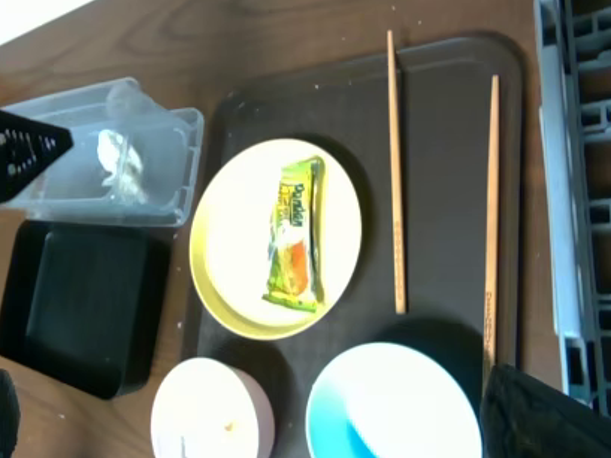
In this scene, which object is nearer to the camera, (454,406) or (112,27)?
(454,406)

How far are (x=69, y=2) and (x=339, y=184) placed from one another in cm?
58.8

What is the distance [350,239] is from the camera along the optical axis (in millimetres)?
422

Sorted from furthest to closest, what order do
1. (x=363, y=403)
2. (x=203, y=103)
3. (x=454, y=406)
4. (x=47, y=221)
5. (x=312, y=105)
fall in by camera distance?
(x=47, y=221) > (x=203, y=103) > (x=312, y=105) > (x=363, y=403) > (x=454, y=406)

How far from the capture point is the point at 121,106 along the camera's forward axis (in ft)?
1.63

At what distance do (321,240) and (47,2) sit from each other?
63.4 centimetres

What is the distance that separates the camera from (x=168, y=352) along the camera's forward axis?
0.50 metres

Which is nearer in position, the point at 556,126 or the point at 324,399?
the point at 556,126

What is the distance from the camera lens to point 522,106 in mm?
380

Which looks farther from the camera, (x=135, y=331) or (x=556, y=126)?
(x=135, y=331)

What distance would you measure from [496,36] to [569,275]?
0.22 metres

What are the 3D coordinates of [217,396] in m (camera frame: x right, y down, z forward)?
(-0.083, 0.157, 0.446)

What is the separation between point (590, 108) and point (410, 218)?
0.14m

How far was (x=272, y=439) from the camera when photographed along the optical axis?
1.362ft

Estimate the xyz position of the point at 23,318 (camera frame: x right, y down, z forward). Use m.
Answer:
(-0.390, 0.124, 0.622)

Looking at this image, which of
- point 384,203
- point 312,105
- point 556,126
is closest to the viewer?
point 556,126

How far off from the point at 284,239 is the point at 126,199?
0.530 ft

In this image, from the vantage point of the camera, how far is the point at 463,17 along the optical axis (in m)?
0.42

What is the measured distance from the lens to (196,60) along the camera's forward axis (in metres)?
0.57

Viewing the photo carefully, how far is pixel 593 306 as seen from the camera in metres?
0.30

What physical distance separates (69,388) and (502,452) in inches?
23.45

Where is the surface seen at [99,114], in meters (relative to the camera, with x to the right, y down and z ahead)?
(-0.257, -0.144, 0.577)

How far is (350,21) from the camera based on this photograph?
18.72 inches
